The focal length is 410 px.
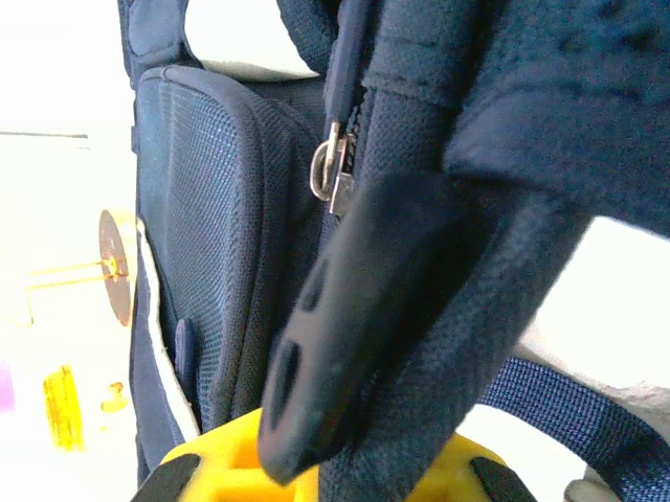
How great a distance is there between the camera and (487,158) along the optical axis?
0.054 metres

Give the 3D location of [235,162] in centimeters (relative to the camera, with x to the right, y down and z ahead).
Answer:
(-3.1, -2.9, 12.9)

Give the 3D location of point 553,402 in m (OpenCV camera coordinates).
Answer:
(0.073, 0.049, 0.136)

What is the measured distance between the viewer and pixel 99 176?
0.604 metres

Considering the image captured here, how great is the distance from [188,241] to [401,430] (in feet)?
0.441

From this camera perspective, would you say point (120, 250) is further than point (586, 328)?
Yes

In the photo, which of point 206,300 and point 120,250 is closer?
point 206,300

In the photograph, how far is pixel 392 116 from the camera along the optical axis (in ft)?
0.212

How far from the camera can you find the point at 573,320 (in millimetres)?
130

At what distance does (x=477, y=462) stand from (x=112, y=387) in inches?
19.25

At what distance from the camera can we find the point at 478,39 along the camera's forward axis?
0.201 ft

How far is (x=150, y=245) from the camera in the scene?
23.2cm

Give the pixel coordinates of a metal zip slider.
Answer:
[333,167]

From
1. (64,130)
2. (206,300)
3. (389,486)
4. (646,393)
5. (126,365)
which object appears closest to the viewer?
(389,486)

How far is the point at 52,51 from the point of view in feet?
1.664

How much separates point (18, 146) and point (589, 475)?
793 mm

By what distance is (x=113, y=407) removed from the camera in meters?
0.449

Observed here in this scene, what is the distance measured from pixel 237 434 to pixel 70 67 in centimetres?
64.0
